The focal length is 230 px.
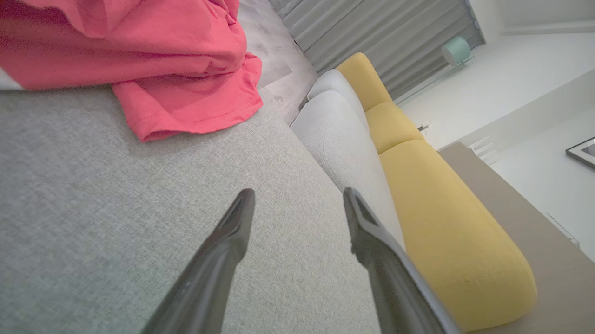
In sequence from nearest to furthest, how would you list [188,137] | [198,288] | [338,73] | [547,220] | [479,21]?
[198,288]
[188,137]
[547,220]
[338,73]
[479,21]

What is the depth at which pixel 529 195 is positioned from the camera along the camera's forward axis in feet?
4.470

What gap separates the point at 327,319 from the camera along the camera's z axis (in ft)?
0.705

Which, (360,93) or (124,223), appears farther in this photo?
(360,93)

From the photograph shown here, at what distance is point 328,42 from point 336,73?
138.8 cm

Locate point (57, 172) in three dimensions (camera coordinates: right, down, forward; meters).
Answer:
(-0.123, -0.003, 0.111)

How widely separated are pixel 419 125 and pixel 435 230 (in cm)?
181.0

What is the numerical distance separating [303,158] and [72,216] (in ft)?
0.951

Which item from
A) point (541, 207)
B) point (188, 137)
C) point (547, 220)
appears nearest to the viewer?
point (188, 137)

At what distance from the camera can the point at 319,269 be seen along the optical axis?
0.795ft

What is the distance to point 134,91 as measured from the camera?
148mm

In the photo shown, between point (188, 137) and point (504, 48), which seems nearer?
point (188, 137)

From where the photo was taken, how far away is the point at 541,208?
1.261 metres

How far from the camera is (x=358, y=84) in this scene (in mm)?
2664

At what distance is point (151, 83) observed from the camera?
179mm

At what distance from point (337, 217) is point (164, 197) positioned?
25.4 cm

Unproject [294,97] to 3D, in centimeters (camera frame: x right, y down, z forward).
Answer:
(-2.6, -64.9, 183.4)

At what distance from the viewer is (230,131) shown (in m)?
0.238

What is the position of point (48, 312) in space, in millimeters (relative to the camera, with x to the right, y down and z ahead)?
(-105, 57, 89)

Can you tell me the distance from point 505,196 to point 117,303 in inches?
62.19

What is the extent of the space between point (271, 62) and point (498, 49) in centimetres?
276.6

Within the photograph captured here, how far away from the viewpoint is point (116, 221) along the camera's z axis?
0.401ft
